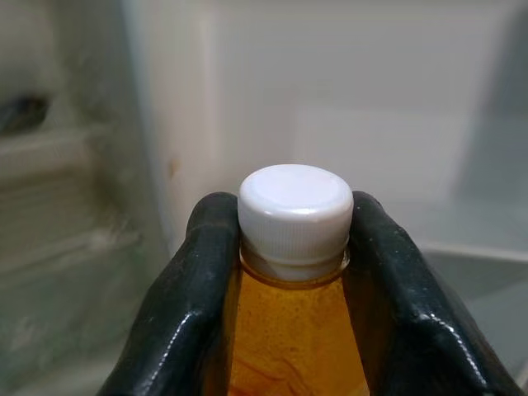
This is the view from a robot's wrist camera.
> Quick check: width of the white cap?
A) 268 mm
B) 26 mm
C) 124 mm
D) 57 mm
B
